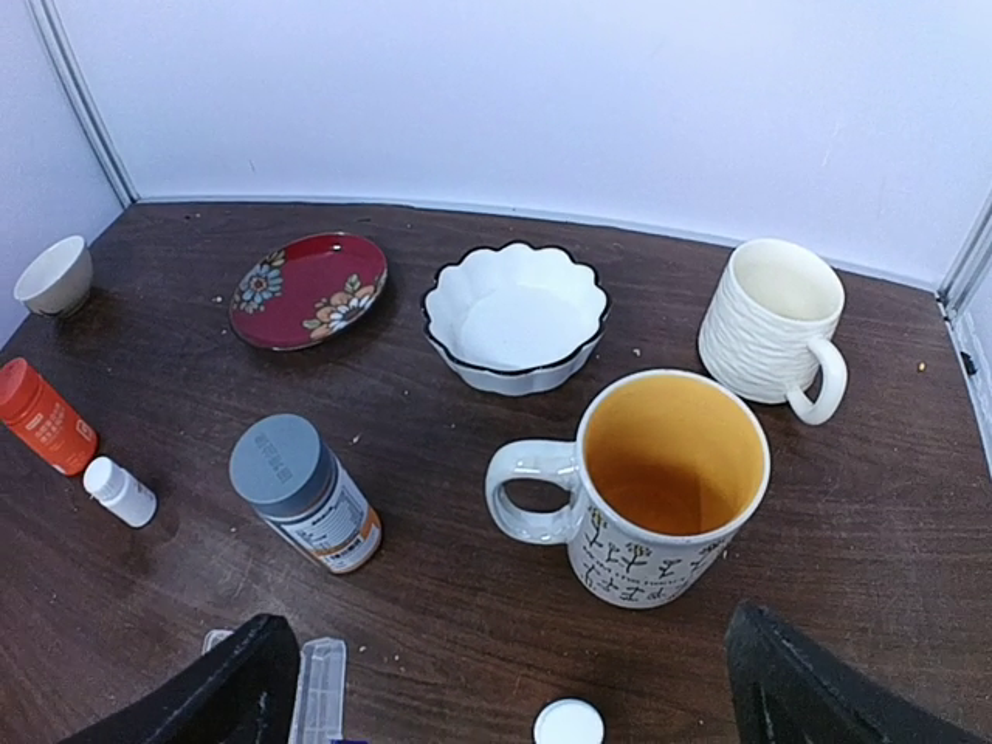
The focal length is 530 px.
(1) find the forward offset of the orange bottle at [47, 411] from the fingertips along the gripper's axis
Report lengths in meters.
Solution: 0.211 m.
(2) Which is the closer one to the gripper tips, the cap at [569, 721] or the red plate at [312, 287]?
Solution: The cap.
(3) How far ahead of the fingertips, in the direction they point, is the yellow-lined mug at [667, 465] in meters?
Solution: 0.180 m.
(4) The small white bottle at [126, 496]: left or right of the hand?
Solution: Left.
